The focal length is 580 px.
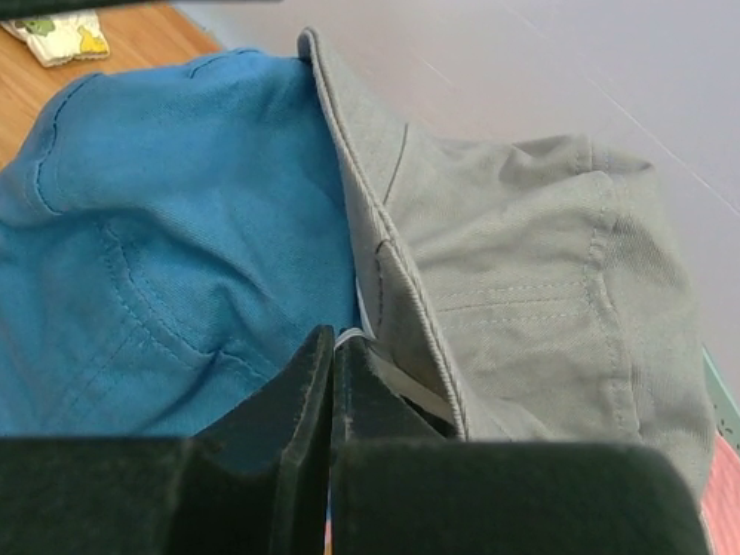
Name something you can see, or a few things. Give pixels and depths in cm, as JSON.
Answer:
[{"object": "blue hat", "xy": [157, 270], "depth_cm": 17.1}, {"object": "grey hat", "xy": [528, 270], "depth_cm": 18.3}]

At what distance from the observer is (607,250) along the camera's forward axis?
0.19m

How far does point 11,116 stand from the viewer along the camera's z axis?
473mm

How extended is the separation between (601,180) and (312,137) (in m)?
0.10

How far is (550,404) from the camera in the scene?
17.8 centimetres

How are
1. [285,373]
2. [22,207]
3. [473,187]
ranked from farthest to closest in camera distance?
[473,187], [22,207], [285,373]

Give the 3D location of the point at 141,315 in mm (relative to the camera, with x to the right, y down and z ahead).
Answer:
(-68, 11, 171)

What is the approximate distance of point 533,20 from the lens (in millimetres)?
556

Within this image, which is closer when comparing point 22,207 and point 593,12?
point 22,207

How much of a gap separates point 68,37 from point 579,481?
24.47 inches

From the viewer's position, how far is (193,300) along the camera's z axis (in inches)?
6.65

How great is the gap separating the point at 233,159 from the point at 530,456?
0.17m

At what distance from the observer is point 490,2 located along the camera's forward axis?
562mm

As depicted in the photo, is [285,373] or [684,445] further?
[684,445]

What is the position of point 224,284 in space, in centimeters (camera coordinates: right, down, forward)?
(-4.2, 0.2, 16.8)

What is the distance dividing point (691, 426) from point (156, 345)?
0.17 meters

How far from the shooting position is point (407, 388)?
0.14 metres

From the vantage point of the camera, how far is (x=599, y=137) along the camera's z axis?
592 millimetres
